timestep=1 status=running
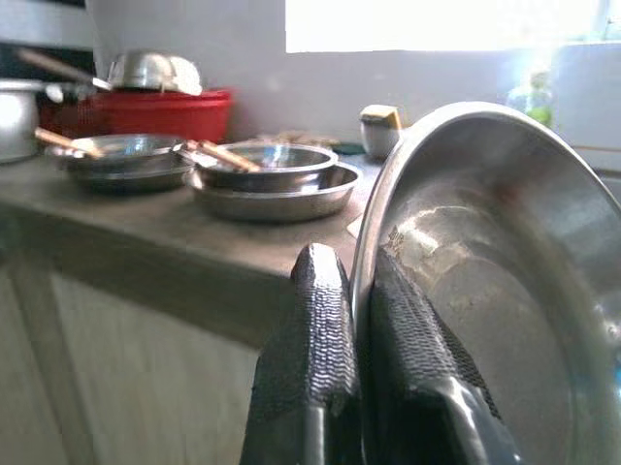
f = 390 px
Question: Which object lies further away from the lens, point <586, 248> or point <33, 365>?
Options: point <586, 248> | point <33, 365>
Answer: point <33, 365>

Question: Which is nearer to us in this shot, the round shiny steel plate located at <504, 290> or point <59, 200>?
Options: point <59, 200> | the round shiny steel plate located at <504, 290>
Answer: the round shiny steel plate located at <504, 290>

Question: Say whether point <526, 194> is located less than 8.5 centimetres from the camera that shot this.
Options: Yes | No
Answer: No

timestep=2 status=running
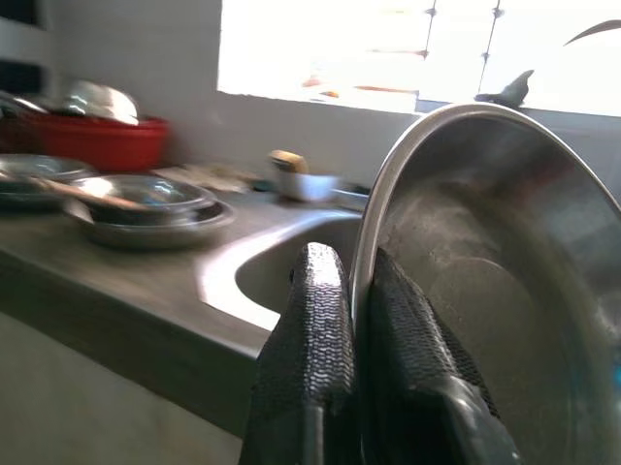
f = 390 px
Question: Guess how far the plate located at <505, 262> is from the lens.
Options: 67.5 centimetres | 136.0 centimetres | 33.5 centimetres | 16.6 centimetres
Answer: 16.6 centimetres

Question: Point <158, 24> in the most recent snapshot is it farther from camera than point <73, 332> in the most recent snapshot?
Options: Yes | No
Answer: Yes

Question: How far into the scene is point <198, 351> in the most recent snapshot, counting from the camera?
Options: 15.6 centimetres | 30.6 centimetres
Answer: 30.6 centimetres

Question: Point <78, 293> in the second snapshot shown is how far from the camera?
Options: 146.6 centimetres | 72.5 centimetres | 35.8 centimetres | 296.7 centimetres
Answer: 35.8 centimetres

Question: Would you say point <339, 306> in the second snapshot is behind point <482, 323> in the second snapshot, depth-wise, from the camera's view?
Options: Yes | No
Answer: No

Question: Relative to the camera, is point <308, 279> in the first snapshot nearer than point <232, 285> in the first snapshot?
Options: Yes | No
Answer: Yes

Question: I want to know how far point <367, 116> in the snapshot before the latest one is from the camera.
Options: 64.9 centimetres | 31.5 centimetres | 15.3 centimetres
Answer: 64.9 centimetres

